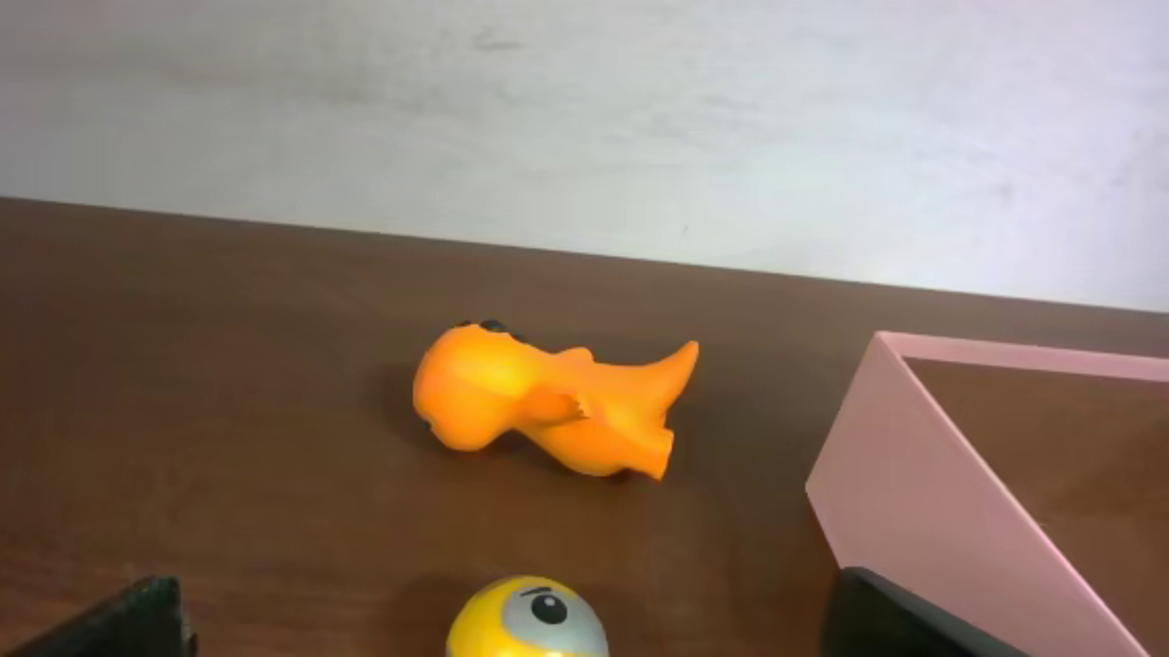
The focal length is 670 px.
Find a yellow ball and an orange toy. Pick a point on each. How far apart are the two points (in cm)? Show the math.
Yellow ball: pixel (526, 643), depth ≈ 21.9 cm
Orange toy: pixel (586, 407), depth ≈ 32.1 cm
Gap across the image ≈ 7.8 cm
Depth gap = 32.1 − 21.9 = 10.2 cm
Distance = √(gap across the image² + depth gap²) = √(7.8² + 10.2²) = 12.8 cm
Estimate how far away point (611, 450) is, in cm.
33.1
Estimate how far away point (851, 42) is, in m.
0.519
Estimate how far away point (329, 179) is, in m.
0.596
